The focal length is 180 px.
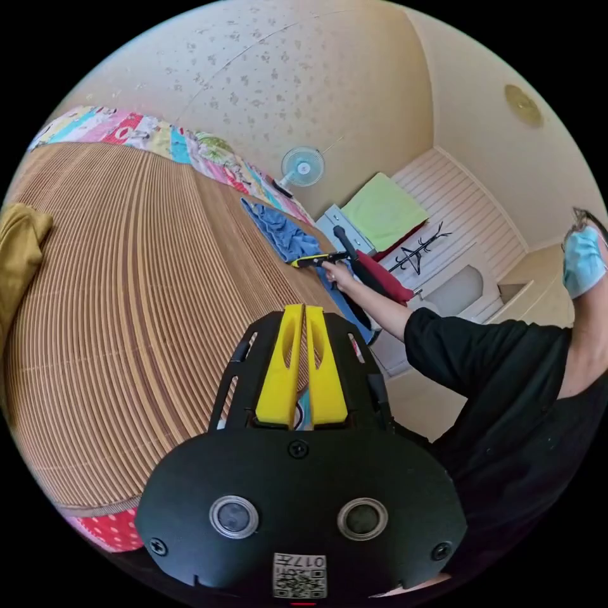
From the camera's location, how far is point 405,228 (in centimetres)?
206.6

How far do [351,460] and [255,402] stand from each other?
4.2cm

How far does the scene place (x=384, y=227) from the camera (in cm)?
220.4

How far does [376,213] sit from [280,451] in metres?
2.80

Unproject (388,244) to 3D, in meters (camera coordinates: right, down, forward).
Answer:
(1.135, -0.931, 2.218)

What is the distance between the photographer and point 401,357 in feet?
8.30

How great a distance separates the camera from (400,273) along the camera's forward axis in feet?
7.89

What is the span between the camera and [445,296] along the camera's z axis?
2.10 m

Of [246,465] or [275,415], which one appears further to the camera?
[275,415]

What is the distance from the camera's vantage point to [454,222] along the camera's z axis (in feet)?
6.42

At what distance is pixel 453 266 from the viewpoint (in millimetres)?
1974

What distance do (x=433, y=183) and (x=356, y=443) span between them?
3.52 m

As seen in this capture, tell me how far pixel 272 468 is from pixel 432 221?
3152 millimetres

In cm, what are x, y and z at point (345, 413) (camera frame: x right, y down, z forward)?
(1.5, 4.0, 6.3)

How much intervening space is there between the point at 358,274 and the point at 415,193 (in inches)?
100.00

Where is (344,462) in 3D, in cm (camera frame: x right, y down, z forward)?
(1.2, 4.6, 4.2)

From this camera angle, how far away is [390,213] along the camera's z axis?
211.6 centimetres

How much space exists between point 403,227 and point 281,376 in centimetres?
267.2

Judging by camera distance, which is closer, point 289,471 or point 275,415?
point 289,471

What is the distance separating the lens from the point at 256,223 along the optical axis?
26.57 inches
